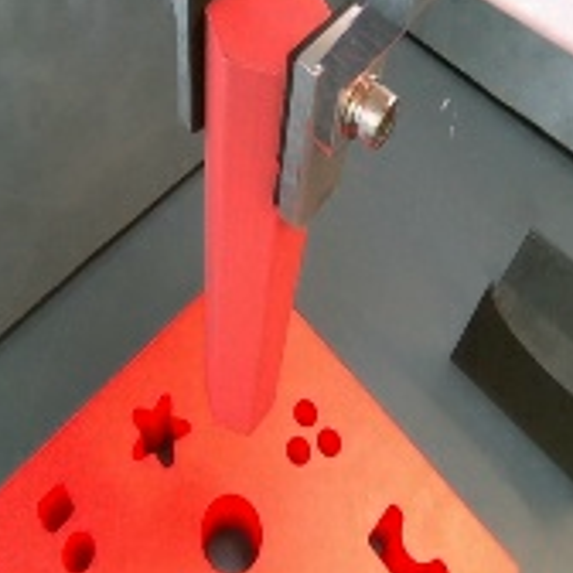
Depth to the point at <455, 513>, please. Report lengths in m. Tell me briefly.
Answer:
0.335 m or so.
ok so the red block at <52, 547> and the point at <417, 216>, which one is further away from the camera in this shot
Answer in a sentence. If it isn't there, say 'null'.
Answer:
The more distant is the point at <417, 216>.
